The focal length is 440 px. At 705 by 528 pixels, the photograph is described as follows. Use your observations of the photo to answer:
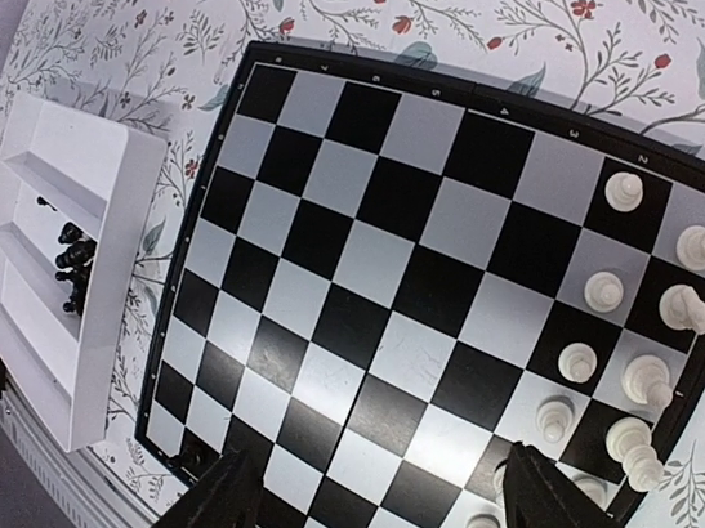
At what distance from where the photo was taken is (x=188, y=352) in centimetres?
24.8

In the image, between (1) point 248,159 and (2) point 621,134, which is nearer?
(2) point 621,134

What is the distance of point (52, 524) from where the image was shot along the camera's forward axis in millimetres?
383

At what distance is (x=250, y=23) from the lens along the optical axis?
0.256 metres

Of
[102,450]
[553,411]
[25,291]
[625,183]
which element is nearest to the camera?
[625,183]

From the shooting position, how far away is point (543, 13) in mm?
179

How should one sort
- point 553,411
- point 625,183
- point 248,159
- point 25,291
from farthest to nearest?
point 25,291 → point 248,159 → point 553,411 → point 625,183

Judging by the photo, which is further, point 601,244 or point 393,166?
point 393,166

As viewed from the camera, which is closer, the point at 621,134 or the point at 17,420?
the point at 621,134

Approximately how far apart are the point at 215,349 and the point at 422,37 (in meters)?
0.203

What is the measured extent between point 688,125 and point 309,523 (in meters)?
0.276

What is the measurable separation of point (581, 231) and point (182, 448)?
25.8 cm

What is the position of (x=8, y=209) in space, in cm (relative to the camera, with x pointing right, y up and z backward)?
(-39.3, 5.8, -39.4)

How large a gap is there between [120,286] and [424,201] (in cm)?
22.8

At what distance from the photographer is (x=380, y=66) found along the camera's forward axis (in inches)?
7.82

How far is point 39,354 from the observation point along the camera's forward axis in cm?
37.0

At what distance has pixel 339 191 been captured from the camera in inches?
8.12

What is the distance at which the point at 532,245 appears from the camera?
0.552 feet

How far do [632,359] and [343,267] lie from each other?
0.134m

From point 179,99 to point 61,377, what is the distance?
280 millimetres

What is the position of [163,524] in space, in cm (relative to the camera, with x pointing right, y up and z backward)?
(-3.4, -4.7, -6.5)

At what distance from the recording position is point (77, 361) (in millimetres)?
272

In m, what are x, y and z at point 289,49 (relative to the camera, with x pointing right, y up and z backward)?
(-0.036, 0.118, -0.222)
